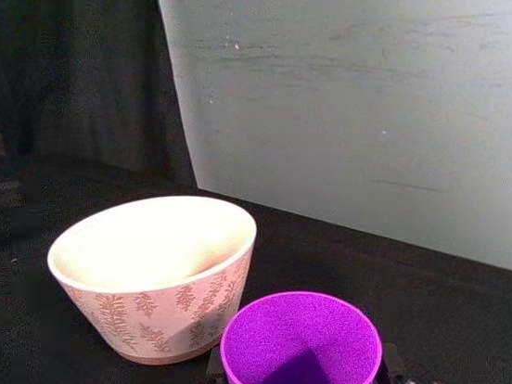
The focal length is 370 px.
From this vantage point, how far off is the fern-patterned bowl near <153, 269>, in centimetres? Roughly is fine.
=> The camera is 31cm from the fern-patterned bowl near <153, 269>.
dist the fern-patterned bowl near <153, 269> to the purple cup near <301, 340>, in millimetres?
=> I get 188mm.
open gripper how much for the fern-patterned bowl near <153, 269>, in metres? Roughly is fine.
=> Something like 0.11m.
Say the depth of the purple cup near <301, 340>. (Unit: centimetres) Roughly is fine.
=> Maybe 16cm.
